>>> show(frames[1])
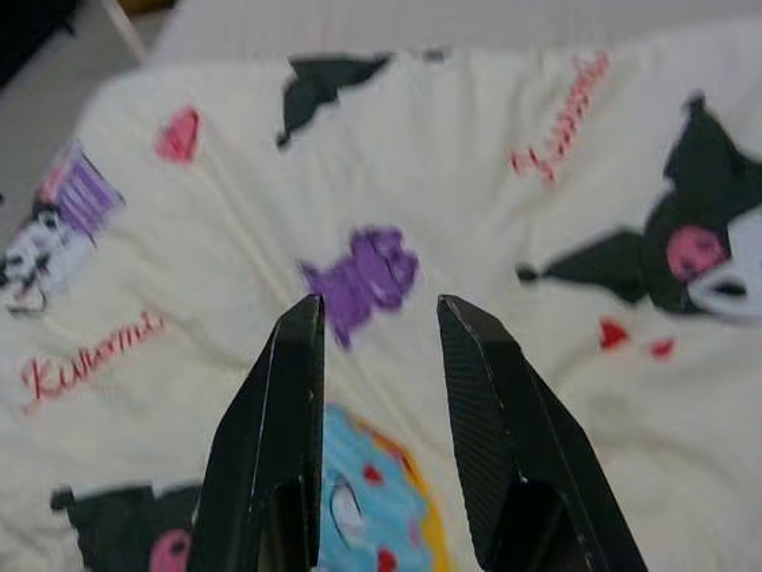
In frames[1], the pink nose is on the right.
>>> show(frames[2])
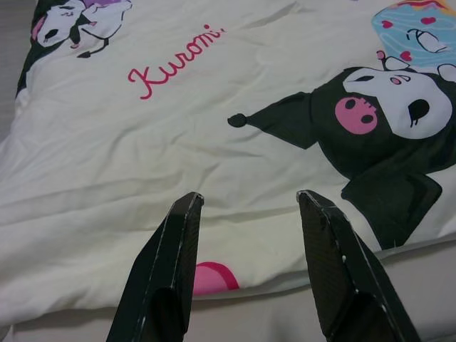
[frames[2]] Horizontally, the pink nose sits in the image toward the right.
